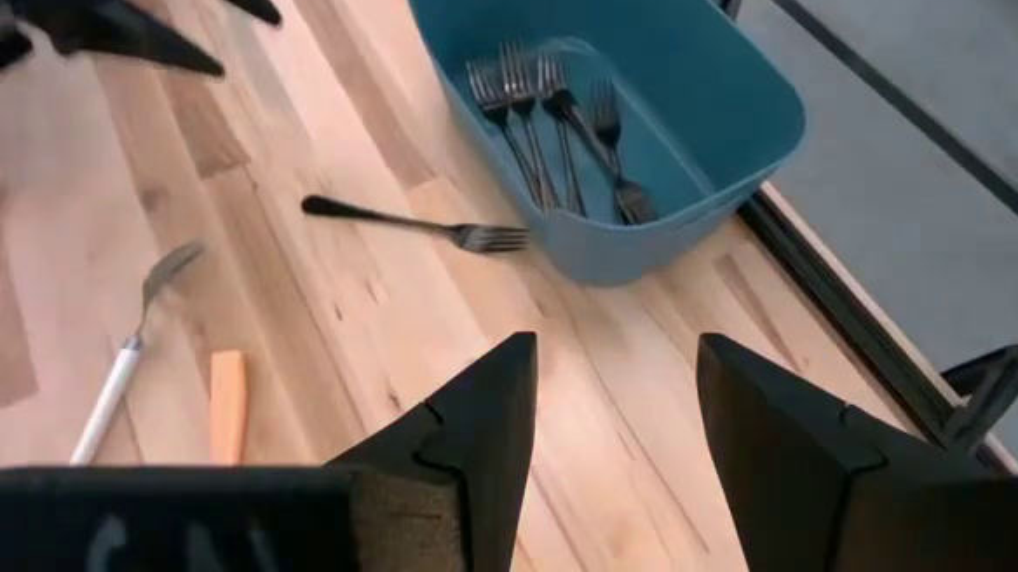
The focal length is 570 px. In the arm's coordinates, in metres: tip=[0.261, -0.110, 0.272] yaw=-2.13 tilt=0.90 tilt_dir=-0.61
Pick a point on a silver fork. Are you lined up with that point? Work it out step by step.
Silver fork: at (513, 65)
Spot straight below the gripper: (556, 523)
Error right in the image ~ -0.044 m
Error up in the image ~ 0.359 m
Image right, in the arm's axes = (cos(yaw), sin(yaw)) = (cos(-2.13), sin(-2.13)) = (-0.531, -0.848)
Image up, in the arm's axes = (-sin(yaw), cos(yaw)) = (0.848, -0.531)
Move = error right * image right + error up * image up = -0.044 * (-0.531, -0.848) + 0.359 * (0.848, -0.531) = (0.328, -0.153) m
Goal = tip + move = (0.261, -0.110) + (0.328, -0.153) = (0.589, -0.263) m
Distance to move = sqrt(0.328**2 + (-0.153)**2) = 0.362 m
Lined up (within 0.02 m)? 0.362 >= 0.02, so no
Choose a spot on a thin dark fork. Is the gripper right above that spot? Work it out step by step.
Thin dark fork: at (481, 239)
Spot straight below the gripper: (556, 523)
Error right in the image ~ -0.059 m
Error up in the image ~ 0.192 m
Image right, in the arm's axes = (cos(yaw), sin(yaw)) = (cos(-2.13), sin(-2.13)) = (-0.531, -0.848)
Image up, in the arm's axes = (-sin(yaw), cos(yaw)) = (0.848, -0.531)
Move = error right * image right + error up * image up = -0.059 * (-0.531, -0.848) + 0.192 * (0.848, -0.531) = (0.194, -0.052) m
Goal = tip + move = (0.261, -0.110) + (0.194, -0.052) = (0.455, -0.162) m
Distance to move = sqrt(0.194**2 + (-0.052)**2) = 0.201 m
Lined up (within 0.02 m)? 0.201 >= 0.02, so no
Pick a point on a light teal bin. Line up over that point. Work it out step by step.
Light teal bin: at (602, 4)
Spot straight below the gripper: (556, 523)
Error right in the image ~ 0.031 m
Error up in the image ~ 0.396 m
Image right, in the arm's axes = (cos(yaw), sin(yaw)) = (cos(-2.13), sin(-2.13)) = (-0.531, -0.848)
Image up, in the arm's axes = (-sin(yaw), cos(yaw)) = (0.848, -0.531)
Move = error right * image right + error up * image up = 0.031 * (-0.531, -0.848) + 0.396 * (0.848, -0.531) = (0.319, -0.237) m
Goal = tip + move = (0.261, -0.110) + (0.319, -0.237) = (0.580, -0.347) m
Distance to move = sqrt(0.319**2 + (-0.237)**2) = 0.397 m
Lined up to begin with (within 0.02 m)? 0.397 >= 0.02, so no
